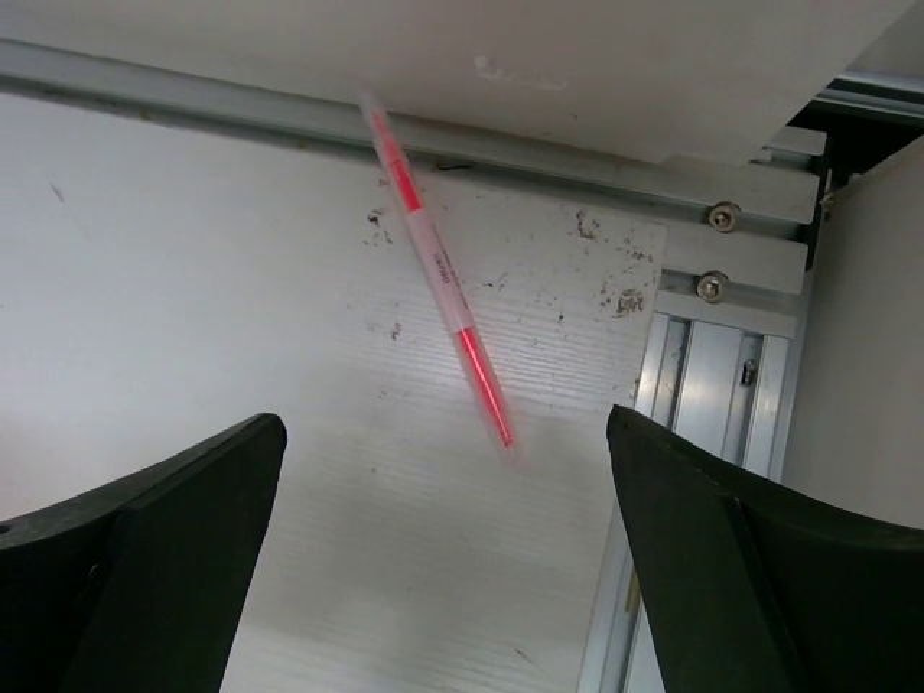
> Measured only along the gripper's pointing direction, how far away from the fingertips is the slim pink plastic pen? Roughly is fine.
81 mm.
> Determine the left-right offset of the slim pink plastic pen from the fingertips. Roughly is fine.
Left: 5 mm.
